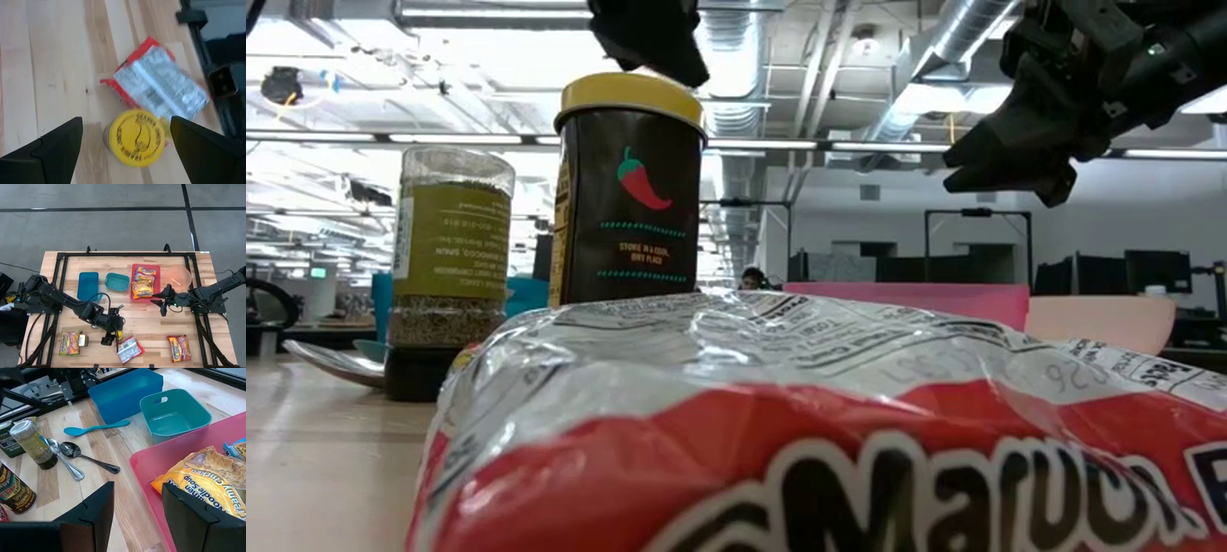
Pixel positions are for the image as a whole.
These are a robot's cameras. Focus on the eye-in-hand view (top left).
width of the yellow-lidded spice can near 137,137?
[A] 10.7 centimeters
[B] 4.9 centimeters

B

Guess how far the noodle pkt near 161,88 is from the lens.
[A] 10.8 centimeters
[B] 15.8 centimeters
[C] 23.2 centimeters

C

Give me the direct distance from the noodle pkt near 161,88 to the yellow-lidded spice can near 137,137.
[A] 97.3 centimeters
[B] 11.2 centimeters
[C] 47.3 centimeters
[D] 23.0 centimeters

B

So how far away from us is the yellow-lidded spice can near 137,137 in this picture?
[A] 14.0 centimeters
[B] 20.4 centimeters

A

